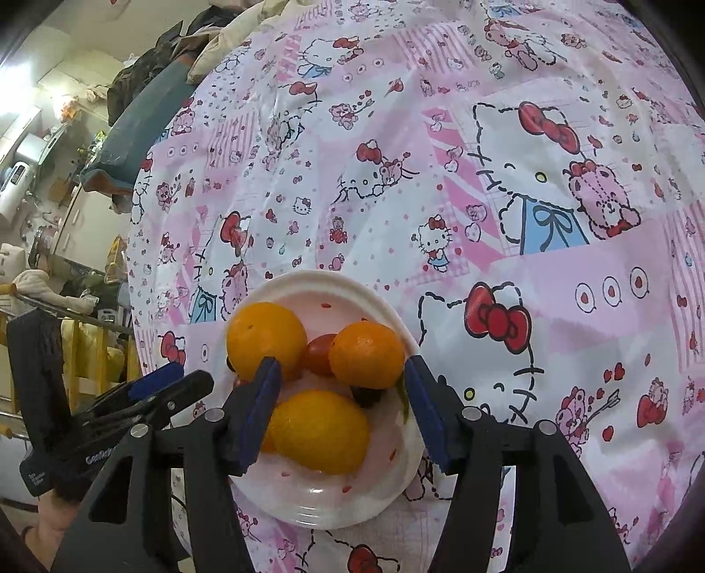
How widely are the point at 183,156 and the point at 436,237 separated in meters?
0.421

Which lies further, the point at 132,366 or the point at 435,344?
the point at 132,366

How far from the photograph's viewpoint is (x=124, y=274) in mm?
1517

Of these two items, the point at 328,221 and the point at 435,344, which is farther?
the point at 328,221

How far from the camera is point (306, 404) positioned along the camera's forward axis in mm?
146

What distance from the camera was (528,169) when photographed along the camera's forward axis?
0.143 meters

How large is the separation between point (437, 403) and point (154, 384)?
9.01 inches

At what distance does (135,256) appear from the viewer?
35.9cm

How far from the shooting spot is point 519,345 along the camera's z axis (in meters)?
0.127

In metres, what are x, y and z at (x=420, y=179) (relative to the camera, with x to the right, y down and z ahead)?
(0.060, -0.087, 0.188)

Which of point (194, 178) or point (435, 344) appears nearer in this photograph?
point (435, 344)

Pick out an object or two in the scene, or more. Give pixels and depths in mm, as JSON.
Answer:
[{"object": "plate", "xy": [309, 282], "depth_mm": 204}, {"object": "yellow-orange fruit", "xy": [320, 431], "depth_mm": 134}]

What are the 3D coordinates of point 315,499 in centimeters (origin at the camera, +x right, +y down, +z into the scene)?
(-2.0, 15.4, 16.1)

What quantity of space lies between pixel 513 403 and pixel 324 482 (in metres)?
0.145

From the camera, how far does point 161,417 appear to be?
0.405ft

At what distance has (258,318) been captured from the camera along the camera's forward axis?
0.614ft

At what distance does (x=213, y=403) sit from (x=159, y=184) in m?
0.356

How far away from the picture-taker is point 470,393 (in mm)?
139
